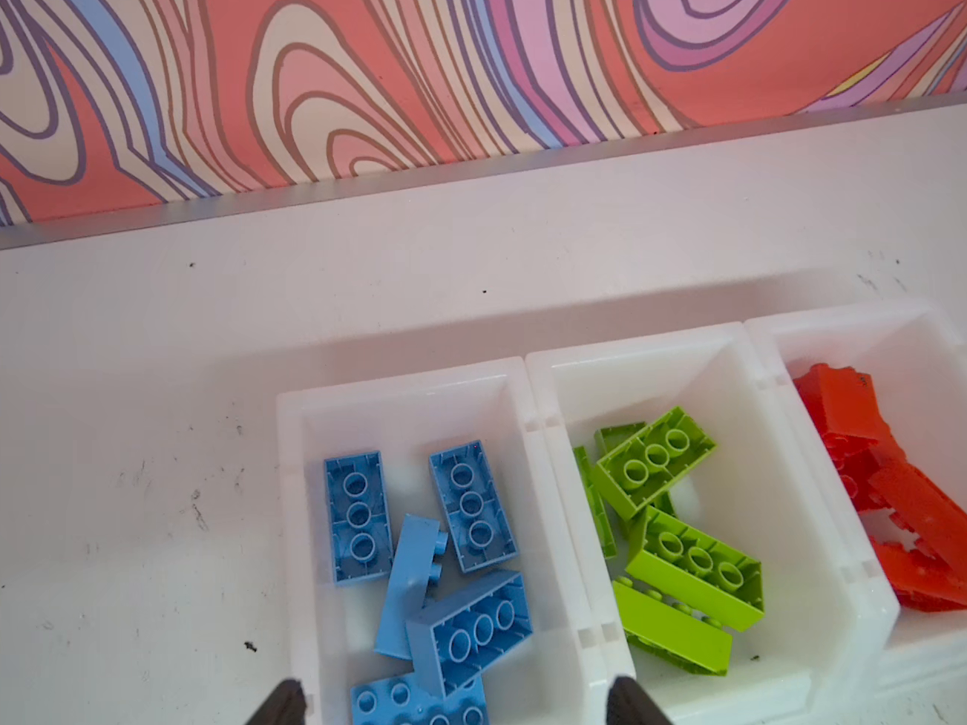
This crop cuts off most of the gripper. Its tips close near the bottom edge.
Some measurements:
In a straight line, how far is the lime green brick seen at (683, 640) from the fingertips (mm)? Approximately 194mm
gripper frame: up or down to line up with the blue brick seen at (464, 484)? Down
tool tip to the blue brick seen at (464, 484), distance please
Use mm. Approximately 183mm
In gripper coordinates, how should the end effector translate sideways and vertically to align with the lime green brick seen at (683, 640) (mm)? Right 113mm / down 111mm
